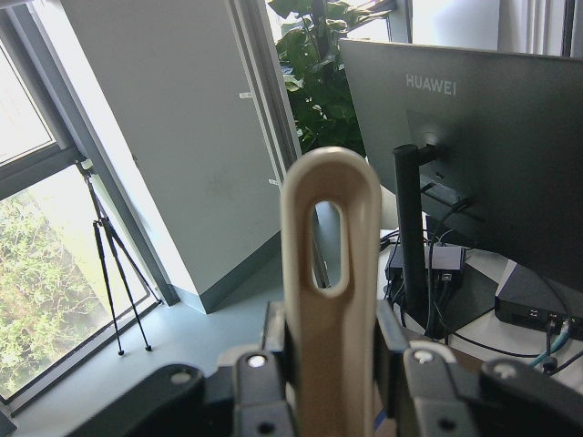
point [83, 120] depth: 167.0 centimeters
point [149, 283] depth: 214.2 centimeters
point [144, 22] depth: 150.9 centimeters
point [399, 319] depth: 80.1 centimeters
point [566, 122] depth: 45.8 centimeters
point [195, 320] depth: 202.3 centimeters
